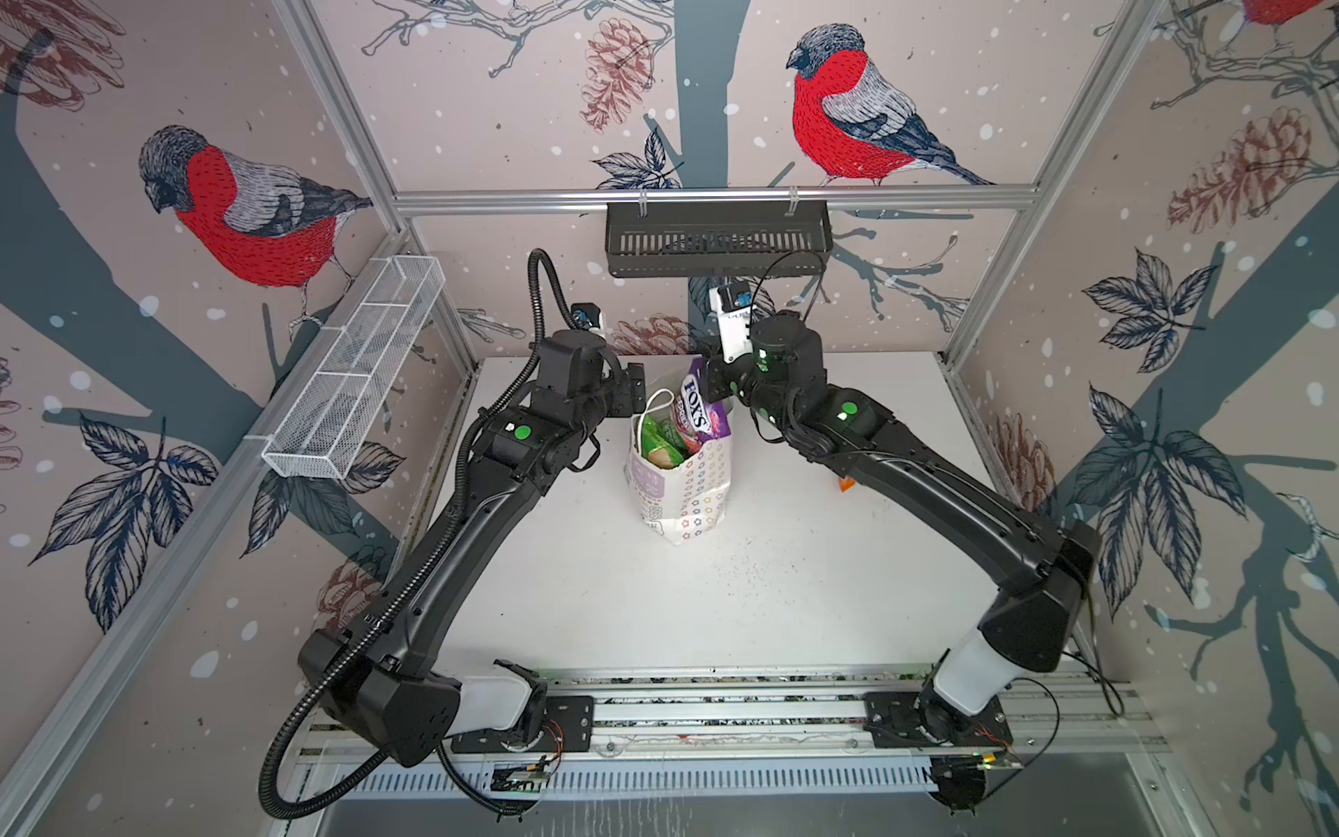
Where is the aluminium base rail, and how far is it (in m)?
(769, 715), 0.761 m
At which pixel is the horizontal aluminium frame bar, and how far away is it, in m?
(612, 200), 0.952 m
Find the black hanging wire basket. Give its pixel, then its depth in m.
(641, 243), 0.950 m
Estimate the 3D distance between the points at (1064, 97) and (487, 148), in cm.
97.4
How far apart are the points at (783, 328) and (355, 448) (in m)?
0.596
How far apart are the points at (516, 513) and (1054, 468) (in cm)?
94.9
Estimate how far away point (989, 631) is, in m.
0.474
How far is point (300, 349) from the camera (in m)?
0.744
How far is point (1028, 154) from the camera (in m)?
0.900
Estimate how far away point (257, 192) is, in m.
0.682
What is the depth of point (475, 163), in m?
0.909
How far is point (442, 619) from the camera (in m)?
0.475
